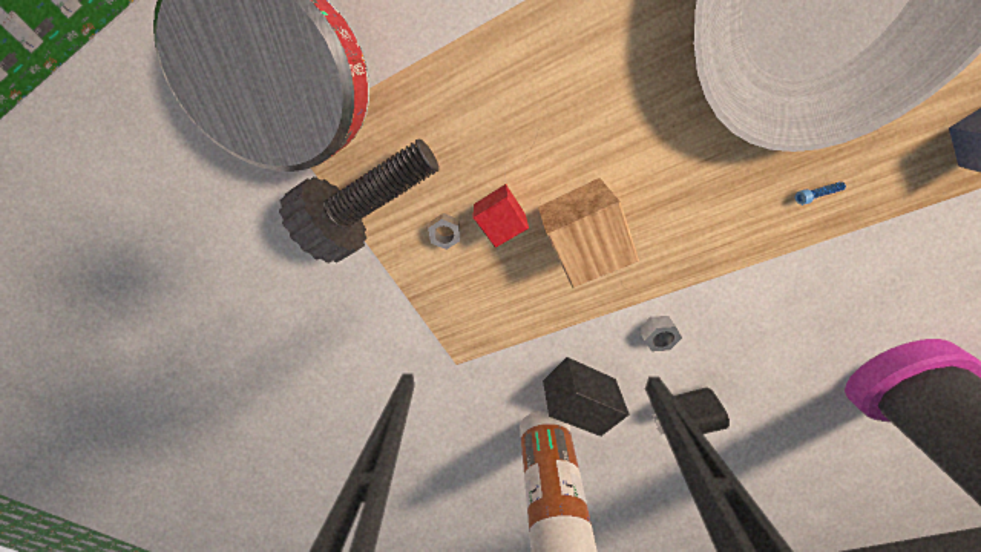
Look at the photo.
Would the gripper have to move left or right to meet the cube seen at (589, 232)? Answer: Right
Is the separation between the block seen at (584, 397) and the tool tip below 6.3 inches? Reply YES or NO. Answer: NO
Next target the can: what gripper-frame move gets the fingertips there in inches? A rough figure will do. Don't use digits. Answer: Left: four inches, up: three inches, forward: four inches
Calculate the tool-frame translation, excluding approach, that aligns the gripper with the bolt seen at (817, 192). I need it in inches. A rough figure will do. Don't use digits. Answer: Right: eight inches, up: zero inches
